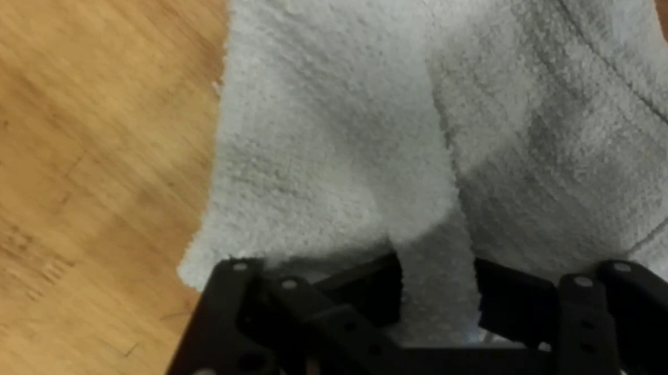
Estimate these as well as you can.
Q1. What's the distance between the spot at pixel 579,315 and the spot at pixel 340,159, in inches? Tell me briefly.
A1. The distance from the spot at pixel 579,315 to the spot at pixel 340,159 is 3.1 inches.

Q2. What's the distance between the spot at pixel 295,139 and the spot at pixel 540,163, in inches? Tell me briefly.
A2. The distance from the spot at pixel 295,139 to the spot at pixel 540,163 is 3.1 inches.

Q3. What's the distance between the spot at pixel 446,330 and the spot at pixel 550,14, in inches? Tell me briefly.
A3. The distance from the spot at pixel 446,330 to the spot at pixel 550,14 is 4.0 inches.

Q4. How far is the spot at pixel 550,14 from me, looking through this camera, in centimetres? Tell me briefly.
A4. The depth of the spot at pixel 550,14 is 12.3 centimetres.

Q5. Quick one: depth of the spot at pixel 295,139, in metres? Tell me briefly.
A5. The range from the camera to the spot at pixel 295,139 is 0.133 metres.

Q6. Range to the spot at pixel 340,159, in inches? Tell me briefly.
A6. The range from the camera to the spot at pixel 340,159 is 5.3 inches.

